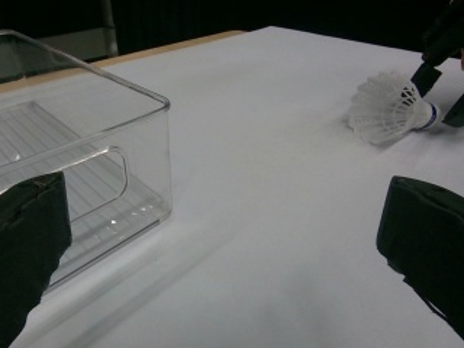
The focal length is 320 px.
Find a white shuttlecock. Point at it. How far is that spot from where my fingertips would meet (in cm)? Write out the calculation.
Where the fingertips would meet: at (222, 179), depth ≈ 11.2 cm
White shuttlecock: at (389, 110), depth ≈ 29.0 cm
Forward = object depth - fingertip depth = 29.0 - 11.2 = 17.8 cm
Right of the fingertips ≈ 17.1 cm
Down from the fingertips ≈ -6.1 cm
Total distance = √(forward² + right² + down²) = √(17.8² + 17.1² + (-6.1)²) = 25.4 cm
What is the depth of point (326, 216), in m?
0.21
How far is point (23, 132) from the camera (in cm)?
29.8
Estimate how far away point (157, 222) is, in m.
0.20
